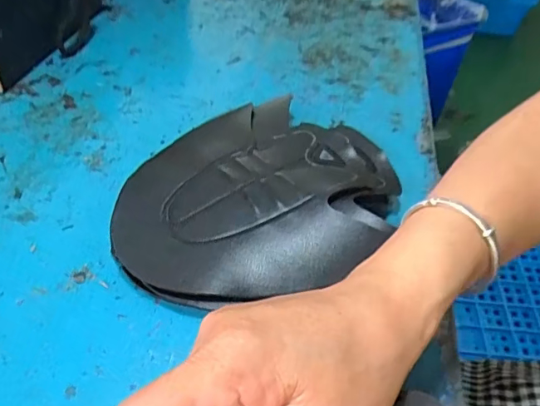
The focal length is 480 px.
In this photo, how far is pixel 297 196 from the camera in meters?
0.322

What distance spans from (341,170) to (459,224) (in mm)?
125

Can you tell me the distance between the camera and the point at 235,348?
0.168 meters

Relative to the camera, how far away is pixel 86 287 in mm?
301

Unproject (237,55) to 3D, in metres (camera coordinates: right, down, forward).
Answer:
(-0.036, -0.160, 0.523)

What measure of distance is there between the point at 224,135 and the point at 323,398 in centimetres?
25.6

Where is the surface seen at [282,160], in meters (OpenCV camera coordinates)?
(0.009, -0.031, 0.352)

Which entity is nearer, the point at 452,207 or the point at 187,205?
the point at 452,207

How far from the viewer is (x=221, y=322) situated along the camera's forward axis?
18.3 cm

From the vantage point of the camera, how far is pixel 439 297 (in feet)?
0.677

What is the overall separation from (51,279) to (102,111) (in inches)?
7.42

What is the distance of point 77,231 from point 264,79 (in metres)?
0.247

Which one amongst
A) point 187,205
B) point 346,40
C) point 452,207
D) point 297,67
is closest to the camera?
point 452,207

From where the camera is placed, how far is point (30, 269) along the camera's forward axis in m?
0.311

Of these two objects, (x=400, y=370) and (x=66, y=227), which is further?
(x=66, y=227)

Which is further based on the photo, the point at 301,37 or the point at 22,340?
the point at 301,37

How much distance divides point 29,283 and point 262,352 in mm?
200

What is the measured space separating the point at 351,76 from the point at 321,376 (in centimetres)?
38.0

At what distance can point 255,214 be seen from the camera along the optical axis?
31.5 cm

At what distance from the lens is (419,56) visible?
0.521 meters

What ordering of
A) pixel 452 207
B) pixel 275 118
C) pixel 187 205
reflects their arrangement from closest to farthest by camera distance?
1. pixel 452 207
2. pixel 187 205
3. pixel 275 118

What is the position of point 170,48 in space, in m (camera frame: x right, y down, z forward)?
(-0.108, -0.167, 0.523)

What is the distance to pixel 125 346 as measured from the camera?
0.899 ft
